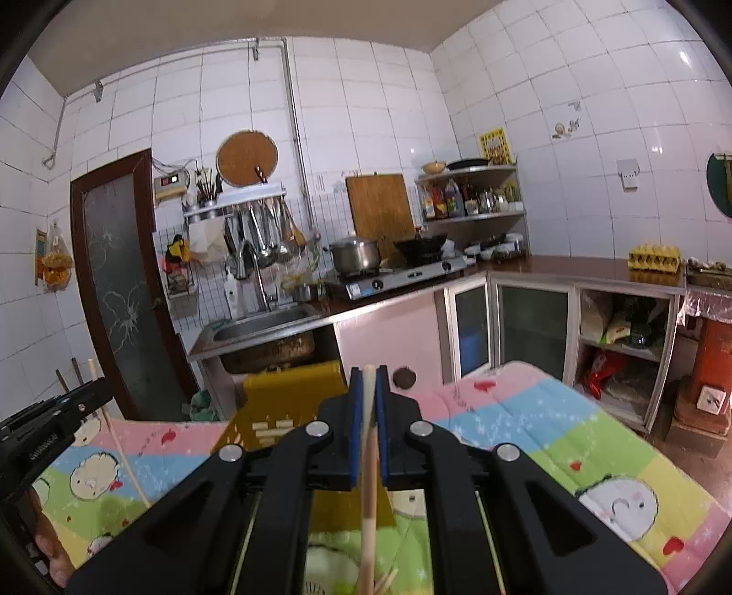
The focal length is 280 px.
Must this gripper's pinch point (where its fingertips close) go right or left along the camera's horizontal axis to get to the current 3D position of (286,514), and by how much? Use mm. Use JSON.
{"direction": "left", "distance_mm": 17}

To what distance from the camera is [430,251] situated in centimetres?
149.6

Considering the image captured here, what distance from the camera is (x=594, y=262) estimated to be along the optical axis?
3.828 feet

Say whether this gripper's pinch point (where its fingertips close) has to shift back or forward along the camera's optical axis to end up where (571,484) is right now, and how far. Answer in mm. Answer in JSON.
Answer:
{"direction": "forward", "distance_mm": 57}

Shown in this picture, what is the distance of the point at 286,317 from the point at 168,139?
133.8 cm

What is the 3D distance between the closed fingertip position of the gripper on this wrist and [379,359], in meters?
1.20

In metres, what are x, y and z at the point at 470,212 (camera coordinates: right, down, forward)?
(0.710, -0.611, 1.791)

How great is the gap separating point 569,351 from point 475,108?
1.87 metres

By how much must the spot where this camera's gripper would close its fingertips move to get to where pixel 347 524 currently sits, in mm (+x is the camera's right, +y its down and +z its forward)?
(-21, 188, 89)

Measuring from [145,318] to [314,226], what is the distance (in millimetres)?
1180

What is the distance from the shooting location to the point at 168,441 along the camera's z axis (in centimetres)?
38.1

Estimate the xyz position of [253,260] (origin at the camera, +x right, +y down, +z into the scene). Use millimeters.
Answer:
(-592, -210, 1380)

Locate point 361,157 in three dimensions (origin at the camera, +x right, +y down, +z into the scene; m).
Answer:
(-0.039, -0.950, 1.708)

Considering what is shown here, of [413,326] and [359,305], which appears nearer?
[359,305]

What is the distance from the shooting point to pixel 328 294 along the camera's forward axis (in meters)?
1.52

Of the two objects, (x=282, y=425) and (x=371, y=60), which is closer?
(x=282, y=425)

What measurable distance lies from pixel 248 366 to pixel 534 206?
1950mm

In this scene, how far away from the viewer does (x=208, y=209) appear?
1284mm

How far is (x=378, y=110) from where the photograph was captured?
1.72 metres

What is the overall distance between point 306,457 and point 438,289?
1.37 meters

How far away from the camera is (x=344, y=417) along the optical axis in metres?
0.08

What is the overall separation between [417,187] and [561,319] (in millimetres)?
1334

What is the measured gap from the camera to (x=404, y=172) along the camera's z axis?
6.086 feet

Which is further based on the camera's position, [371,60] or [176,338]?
[371,60]

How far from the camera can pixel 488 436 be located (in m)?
0.31

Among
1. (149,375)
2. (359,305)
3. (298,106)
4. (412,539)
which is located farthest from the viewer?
(298,106)

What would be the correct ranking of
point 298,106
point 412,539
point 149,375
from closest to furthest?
point 412,539 < point 149,375 < point 298,106
